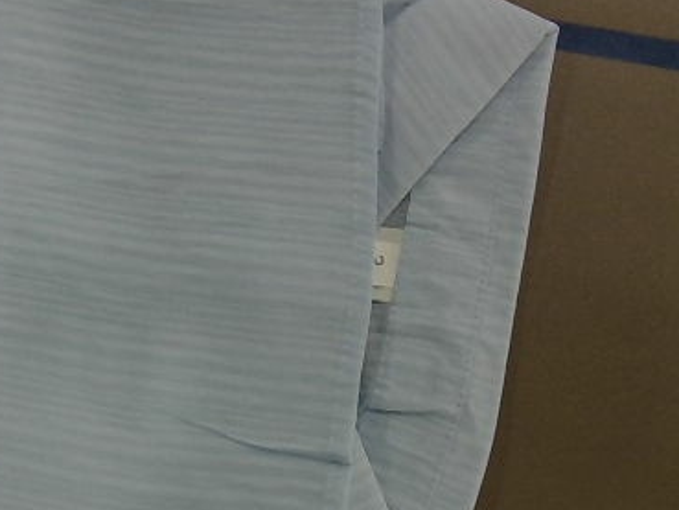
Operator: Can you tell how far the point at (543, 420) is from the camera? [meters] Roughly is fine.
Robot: 0.28 m.
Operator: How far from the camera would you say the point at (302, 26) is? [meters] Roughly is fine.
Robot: 0.30 m.
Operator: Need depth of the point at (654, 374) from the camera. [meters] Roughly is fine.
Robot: 0.28 m.
